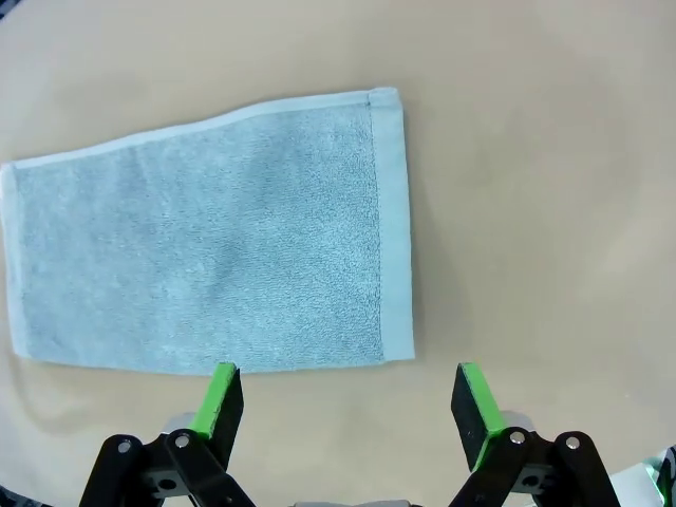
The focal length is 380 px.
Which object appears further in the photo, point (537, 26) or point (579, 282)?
point (579, 282)

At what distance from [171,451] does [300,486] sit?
258 mm

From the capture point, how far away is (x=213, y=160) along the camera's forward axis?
0.229m

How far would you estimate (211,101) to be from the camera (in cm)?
22.1

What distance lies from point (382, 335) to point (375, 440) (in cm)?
9.4

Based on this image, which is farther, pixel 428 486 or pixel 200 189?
pixel 428 486

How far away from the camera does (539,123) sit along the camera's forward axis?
0.671 feet

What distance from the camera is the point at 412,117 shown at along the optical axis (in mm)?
213

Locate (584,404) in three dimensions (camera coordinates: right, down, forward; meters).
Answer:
(0.198, 0.117, 0.251)

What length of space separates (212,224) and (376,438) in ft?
0.651

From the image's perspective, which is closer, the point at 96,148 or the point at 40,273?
the point at 96,148

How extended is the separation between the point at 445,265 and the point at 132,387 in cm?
27.3

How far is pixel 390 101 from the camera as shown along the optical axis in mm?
211

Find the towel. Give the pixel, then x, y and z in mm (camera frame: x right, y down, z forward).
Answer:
(212, 254), at (-85, -4, 246)

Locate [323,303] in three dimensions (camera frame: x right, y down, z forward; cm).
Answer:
(-1.1, 2.8, 24.7)

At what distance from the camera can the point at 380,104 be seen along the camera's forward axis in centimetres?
21.1

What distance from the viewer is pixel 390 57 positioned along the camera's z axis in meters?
0.205

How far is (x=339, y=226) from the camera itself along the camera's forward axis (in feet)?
0.765
